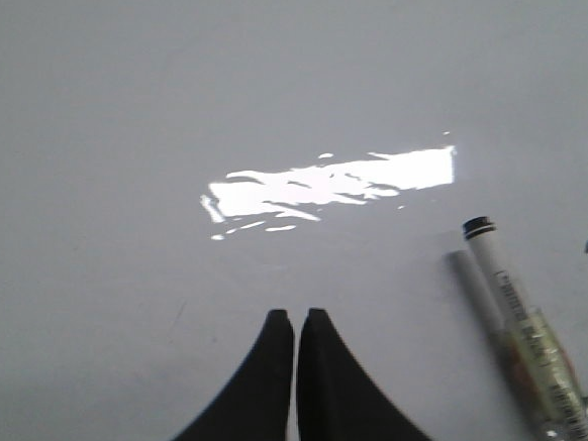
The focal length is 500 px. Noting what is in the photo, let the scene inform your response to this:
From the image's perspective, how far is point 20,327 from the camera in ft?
0.72

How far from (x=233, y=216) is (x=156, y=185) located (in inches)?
1.65

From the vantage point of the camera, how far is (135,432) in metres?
0.21

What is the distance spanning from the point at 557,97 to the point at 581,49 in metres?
0.05

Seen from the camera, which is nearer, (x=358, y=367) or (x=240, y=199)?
(x=358, y=367)

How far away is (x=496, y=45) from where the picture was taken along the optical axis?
0.32m

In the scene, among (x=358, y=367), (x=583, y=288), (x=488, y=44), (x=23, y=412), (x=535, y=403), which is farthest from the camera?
(x=488, y=44)

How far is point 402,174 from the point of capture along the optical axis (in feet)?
0.89

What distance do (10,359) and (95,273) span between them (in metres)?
0.05

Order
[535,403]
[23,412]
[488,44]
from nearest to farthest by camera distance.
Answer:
[23,412] → [535,403] → [488,44]

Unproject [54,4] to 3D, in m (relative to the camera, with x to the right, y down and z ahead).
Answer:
(-0.134, -0.121, 0.278)

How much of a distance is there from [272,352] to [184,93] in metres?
0.21

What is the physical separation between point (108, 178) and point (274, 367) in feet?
0.62

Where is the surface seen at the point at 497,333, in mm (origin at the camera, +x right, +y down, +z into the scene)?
(98, 54, 242)

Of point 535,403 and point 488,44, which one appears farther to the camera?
point 488,44

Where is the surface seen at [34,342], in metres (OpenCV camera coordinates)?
(-0.110, 0.052, 0.217)

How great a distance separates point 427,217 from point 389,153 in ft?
0.14

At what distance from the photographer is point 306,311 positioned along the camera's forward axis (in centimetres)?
23.6

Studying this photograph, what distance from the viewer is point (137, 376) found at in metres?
0.22

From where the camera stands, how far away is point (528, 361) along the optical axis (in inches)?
8.53

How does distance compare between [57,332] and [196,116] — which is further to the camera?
[196,116]

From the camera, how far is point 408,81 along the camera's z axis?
298mm

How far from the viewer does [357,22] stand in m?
0.31
